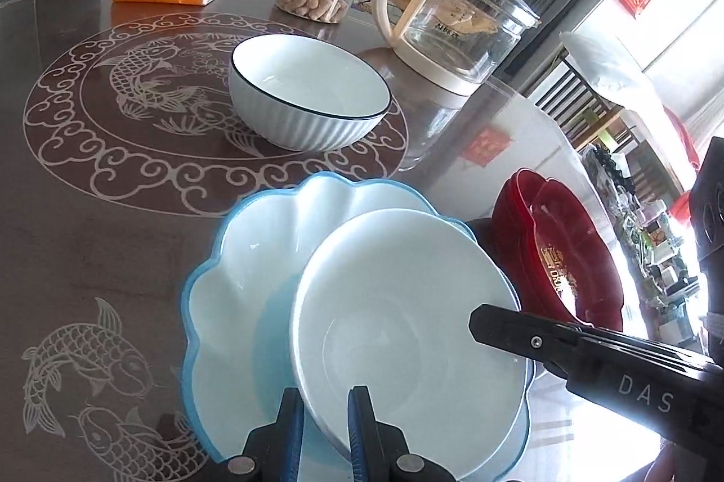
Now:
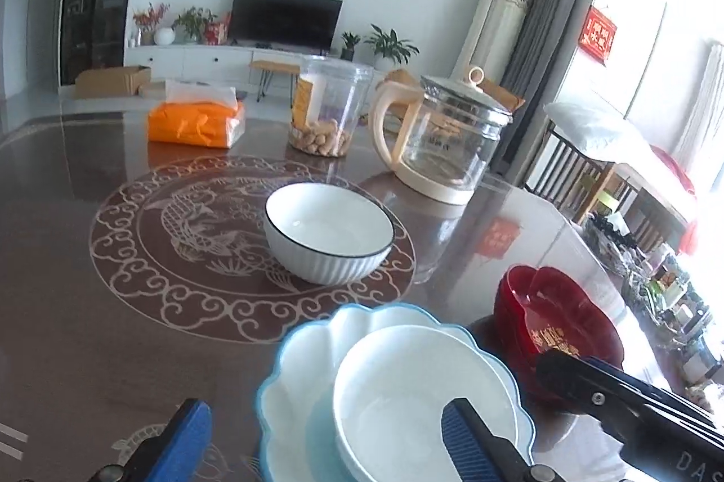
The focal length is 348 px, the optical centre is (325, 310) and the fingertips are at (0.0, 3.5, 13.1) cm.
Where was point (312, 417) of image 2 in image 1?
[264, 318]
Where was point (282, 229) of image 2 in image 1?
[249, 78]
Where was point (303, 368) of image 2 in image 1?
[255, 250]
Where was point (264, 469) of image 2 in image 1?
[186, 389]
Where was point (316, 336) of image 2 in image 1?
[276, 209]
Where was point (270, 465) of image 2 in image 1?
[193, 384]
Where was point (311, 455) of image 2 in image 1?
[259, 371]
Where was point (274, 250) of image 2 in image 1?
[238, 106]
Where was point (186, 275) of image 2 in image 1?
[127, 135]
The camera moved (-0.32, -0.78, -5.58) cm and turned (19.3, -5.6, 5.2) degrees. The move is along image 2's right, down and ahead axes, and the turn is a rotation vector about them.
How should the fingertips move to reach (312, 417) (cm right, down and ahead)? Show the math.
Match in image 1: (264, 318)
Lens distortion: too large to triangulate
Depth ≈ 21.8 cm
Right of the camera ≈ -0.8 cm
Down from the camera ≈ 6.9 cm
From the fingertips = (right, down, depth) - fingertips = (-0.8, 6.9, 21.8) - (0.0, 3.5, 13.1) = (-0.8, 3.4, 8.7) cm
If I closed now, would that point be between the fingertips? no
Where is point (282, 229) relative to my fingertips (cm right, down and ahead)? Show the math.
Match in image 1: (249, 78)
Lens distortion: too large to triangulate
Depth ≈ 30.2 cm
Right of the camera ≈ -3.8 cm
Down from the camera ≈ -7.2 cm
From the fingertips = (right, down, depth) - fingertips = (-3.8, -7.2, 30.2) - (0.0, 3.5, 13.1) = (-3.8, -10.7, 17.1) cm
If I closed now, would that point be between the fingertips? no
